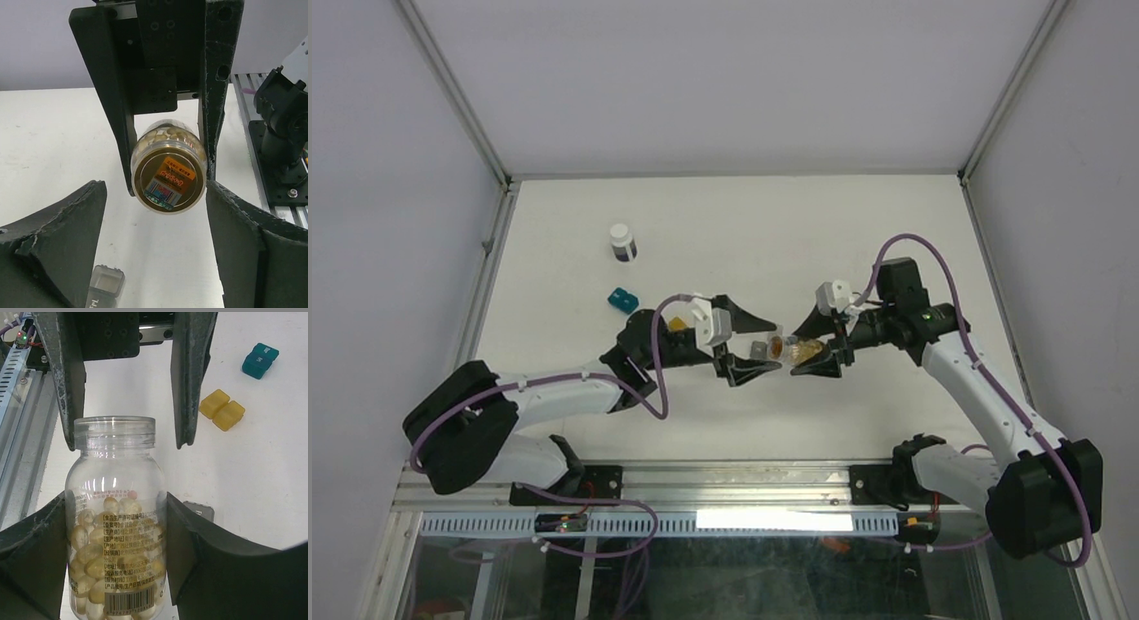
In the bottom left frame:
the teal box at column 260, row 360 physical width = 40 mm.
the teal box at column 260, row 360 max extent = 62 mm.
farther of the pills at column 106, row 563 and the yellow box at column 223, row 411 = The yellow box.
